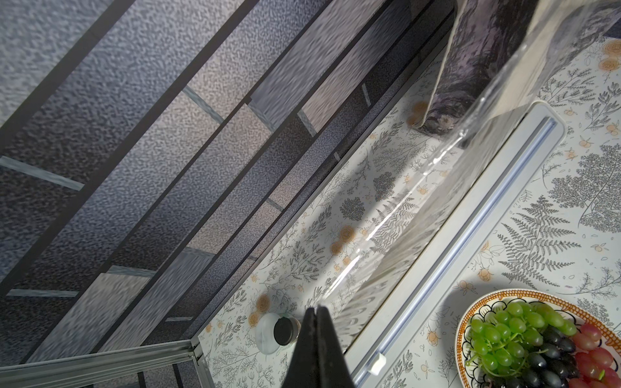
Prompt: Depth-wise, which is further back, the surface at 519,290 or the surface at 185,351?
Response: surface at 185,351

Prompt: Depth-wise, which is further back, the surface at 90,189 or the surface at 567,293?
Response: surface at 567,293

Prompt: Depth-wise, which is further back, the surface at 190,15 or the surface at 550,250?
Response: surface at 550,250

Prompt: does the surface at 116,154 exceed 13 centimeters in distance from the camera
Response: Yes.

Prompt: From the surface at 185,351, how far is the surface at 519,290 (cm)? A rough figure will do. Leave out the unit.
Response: 75

